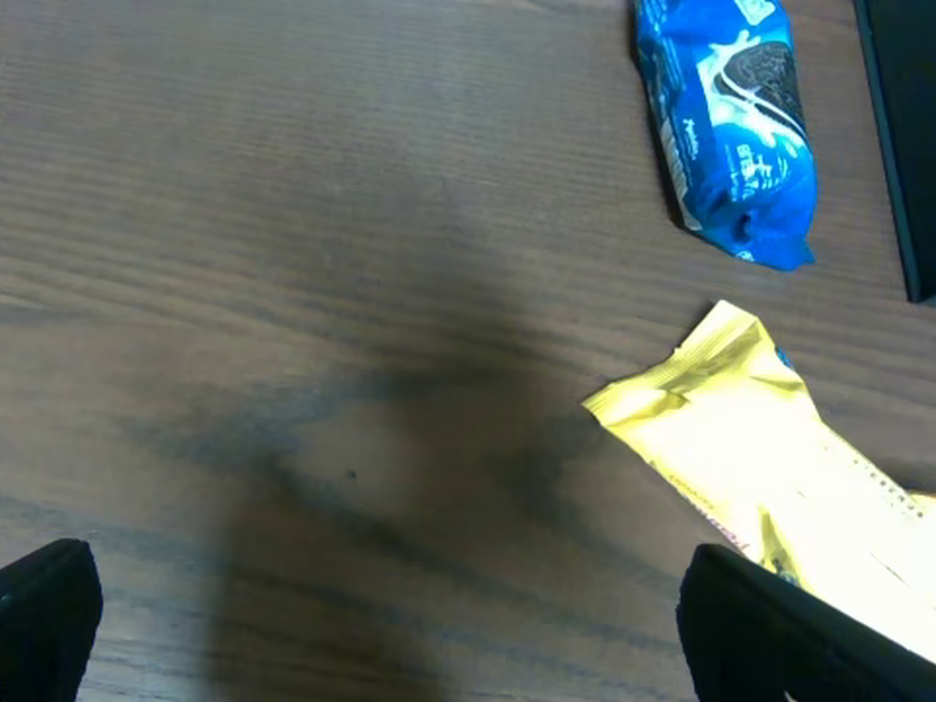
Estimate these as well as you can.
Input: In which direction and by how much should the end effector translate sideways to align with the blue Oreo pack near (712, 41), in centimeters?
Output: Looks like 12.4 centimeters right.
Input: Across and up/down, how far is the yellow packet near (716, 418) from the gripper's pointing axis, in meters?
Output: It's 0.098 meters right and 0.026 meters down in the gripper's frame.
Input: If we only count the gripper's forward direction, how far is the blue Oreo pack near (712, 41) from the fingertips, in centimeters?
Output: Looks like 19.3 centimeters.
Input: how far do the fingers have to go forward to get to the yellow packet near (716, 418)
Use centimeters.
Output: Close to 8.7 centimeters.
